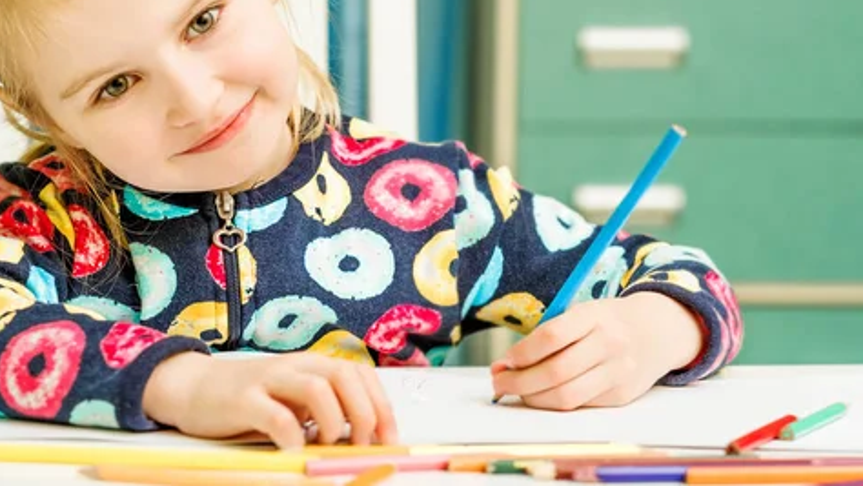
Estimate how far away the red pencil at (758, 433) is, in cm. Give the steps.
Edge pixels: (725, 452), (796, 419)
Actual span parallel to the image plane: about 4.1 cm
Apparent span = sqrt((796 - 725)^2 + (452 - 419)^2) = 78 px
Focal length: about 2470 px
Depth = focal length * actual span / apparent span = 2470 * 4.1 / 78 = 129.8 cm
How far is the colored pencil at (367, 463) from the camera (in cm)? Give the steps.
Edge pixels: (304, 468), (448, 461)
Actual span parallel to the image plane: about 7.0 cm
Apparent span = sqrt((448 - 304)^2 + (468 - 461)^2) = 144 px
Depth = focal length * actual span / apparent span = 2470 * 7.0 / 144 = 120.1 cm
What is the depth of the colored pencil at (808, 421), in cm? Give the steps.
Edge pixels: (779, 437), (847, 407)
Actual span parallel to the image plane: about 4.1 cm
Apparent span = sqrt((847 - 779)^2 + (437 - 407)^2) = 74 px
Depth = focal length * actual span / apparent span = 2470 * 4.1 / 74 = 136.9 cm
